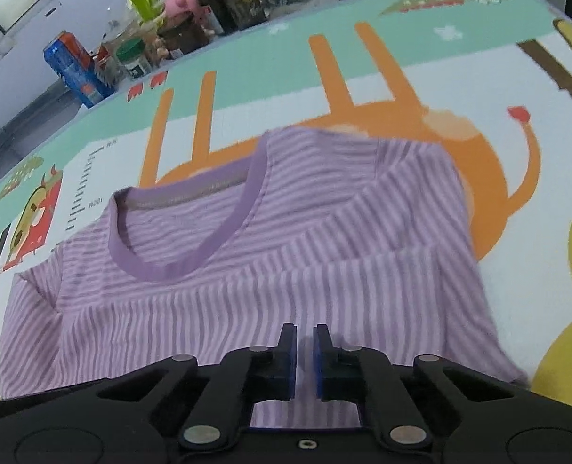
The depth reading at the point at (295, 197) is 248 millimetres.
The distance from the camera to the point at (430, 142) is 235 millimetres.
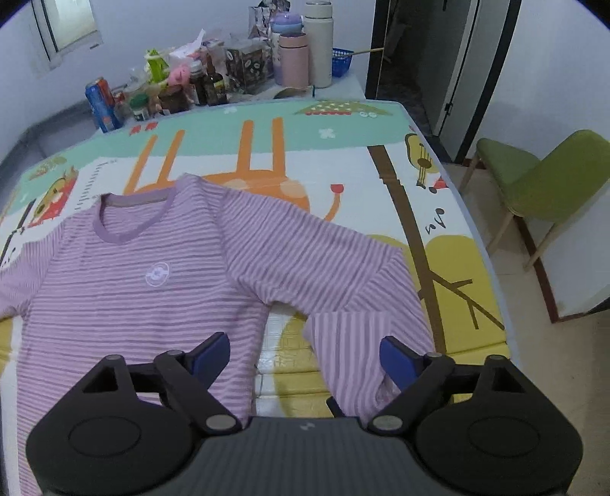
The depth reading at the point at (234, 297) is 301 millimetres.
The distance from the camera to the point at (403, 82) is 2263 millimetres.
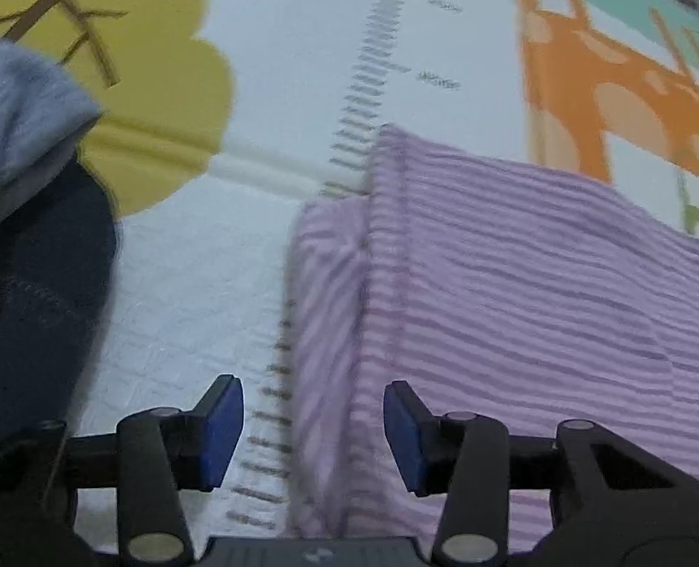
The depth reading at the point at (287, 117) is 289 millimetres.
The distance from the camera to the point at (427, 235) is 263 millimetres.
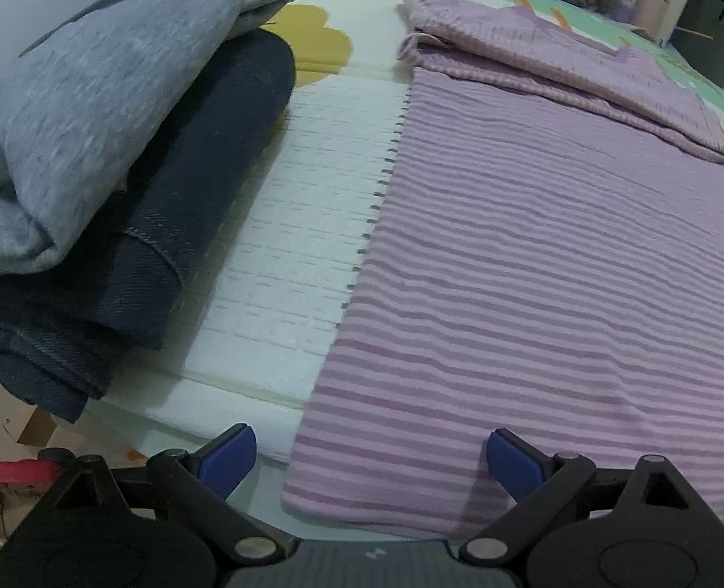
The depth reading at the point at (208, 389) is 160 millimetres.
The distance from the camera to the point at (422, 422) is 150 millimetres.
